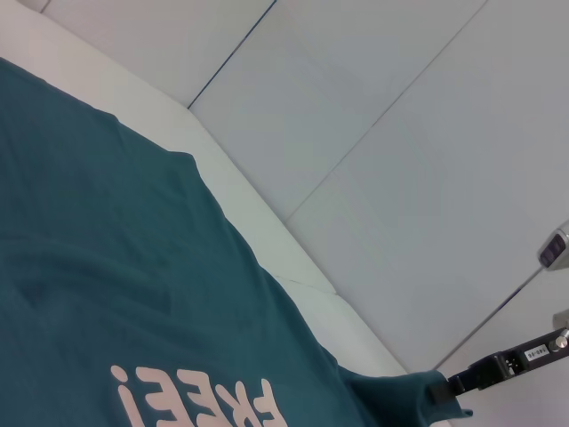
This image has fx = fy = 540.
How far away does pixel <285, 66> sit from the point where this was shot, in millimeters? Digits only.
1099

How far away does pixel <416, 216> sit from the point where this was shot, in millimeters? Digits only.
900

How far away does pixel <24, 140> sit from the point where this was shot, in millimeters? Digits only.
499

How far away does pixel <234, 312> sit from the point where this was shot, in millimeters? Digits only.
536

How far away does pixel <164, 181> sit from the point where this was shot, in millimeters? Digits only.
688

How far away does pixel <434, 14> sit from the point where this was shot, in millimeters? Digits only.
950

